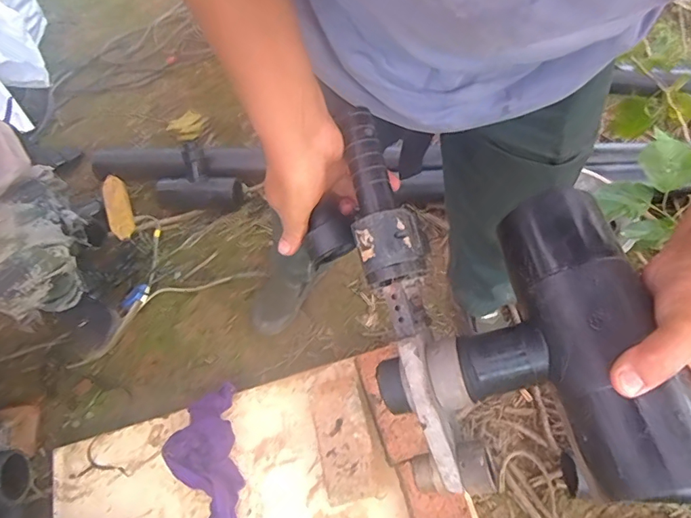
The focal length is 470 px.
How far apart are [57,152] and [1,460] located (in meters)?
0.937

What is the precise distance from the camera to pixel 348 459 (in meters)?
0.899

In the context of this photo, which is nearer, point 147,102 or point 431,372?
point 431,372

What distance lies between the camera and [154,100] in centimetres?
151.5

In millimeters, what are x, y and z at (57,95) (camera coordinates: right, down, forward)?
(-916, -521, 1490)

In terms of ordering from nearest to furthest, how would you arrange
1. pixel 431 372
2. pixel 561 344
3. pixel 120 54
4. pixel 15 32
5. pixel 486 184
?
pixel 561 344, pixel 431 372, pixel 486 184, pixel 15 32, pixel 120 54

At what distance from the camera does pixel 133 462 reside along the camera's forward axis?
3.070ft

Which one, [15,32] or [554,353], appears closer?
[554,353]

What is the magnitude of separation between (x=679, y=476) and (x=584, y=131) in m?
0.396

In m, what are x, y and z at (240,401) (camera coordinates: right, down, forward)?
(-0.226, 0.306, 1.010)

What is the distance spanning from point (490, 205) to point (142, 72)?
1.400 meters

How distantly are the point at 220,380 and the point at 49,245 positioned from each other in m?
0.449

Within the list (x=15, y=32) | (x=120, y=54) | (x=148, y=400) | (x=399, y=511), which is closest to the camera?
(x=399, y=511)

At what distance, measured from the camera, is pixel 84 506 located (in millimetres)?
892

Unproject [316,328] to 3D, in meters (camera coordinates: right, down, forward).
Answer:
(-0.069, 0.166, 1.120)

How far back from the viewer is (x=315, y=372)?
1.045m

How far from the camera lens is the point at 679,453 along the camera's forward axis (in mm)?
288

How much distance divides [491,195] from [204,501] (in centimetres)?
77.6

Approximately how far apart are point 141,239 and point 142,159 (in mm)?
244

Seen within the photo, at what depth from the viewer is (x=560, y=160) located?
0.563 m

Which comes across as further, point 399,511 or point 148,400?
point 148,400

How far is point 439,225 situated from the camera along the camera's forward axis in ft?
4.308

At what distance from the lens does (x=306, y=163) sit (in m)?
0.393
